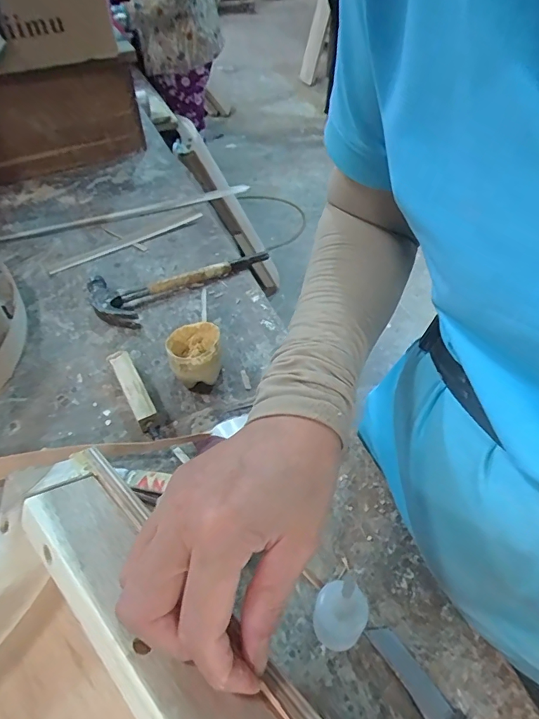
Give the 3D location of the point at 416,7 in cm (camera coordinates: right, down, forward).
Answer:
(5.8, -14.0, 17.8)

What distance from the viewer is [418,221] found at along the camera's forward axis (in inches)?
8.52

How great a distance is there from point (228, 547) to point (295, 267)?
1921 mm

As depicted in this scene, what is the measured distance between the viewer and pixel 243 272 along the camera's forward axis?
61.0 centimetres

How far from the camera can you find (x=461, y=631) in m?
0.318

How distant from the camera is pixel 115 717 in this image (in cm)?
24.9

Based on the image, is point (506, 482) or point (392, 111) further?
point (506, 482)

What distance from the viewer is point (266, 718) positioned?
0.608ft

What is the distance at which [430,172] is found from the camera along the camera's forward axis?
0.198 metres

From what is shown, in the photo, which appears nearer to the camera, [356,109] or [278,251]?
[356,109]

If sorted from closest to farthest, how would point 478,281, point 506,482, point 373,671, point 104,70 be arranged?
1. point 478,281
2. point 506,482
3. point 373,671
4. point 104,70

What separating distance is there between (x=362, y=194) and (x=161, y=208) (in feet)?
1.583

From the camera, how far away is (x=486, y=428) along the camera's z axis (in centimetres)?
26.5

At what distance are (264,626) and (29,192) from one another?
844 mm

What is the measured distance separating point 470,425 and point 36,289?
565 mm

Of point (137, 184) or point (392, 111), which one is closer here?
point (392, 111)

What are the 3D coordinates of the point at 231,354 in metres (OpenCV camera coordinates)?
(-0.042, -0.005, 0.503)

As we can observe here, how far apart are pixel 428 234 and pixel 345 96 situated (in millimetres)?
115

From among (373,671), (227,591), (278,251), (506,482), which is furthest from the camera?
(278,251)

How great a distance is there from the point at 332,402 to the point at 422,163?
0.401 feet

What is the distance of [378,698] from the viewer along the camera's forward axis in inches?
11.59

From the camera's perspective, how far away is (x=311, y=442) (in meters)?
0.216

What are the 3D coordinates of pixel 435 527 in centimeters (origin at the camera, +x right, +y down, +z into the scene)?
(10.4, 10.5, 28.0)
